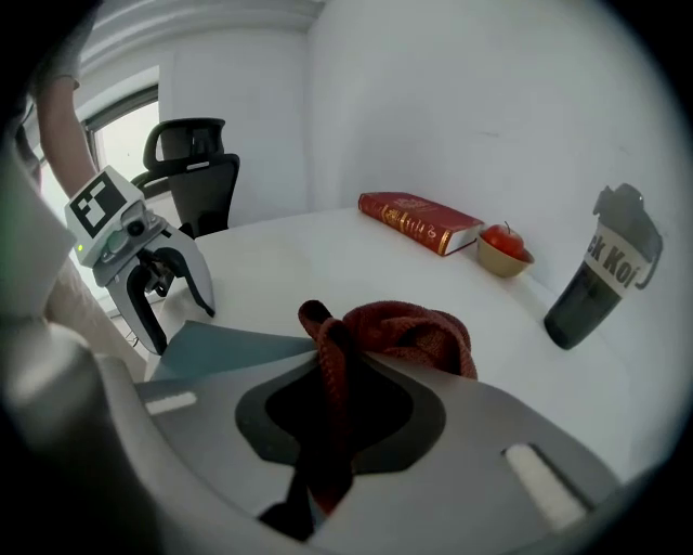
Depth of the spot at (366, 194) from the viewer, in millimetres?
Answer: ~418mm
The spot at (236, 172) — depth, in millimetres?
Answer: ~652mm
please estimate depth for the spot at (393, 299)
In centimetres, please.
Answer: ~19.1cm
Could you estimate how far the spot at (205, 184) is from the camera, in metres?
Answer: ~0.521m
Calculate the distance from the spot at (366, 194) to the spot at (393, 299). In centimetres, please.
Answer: ~33.6cm
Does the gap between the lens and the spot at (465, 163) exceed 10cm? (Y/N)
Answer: Y
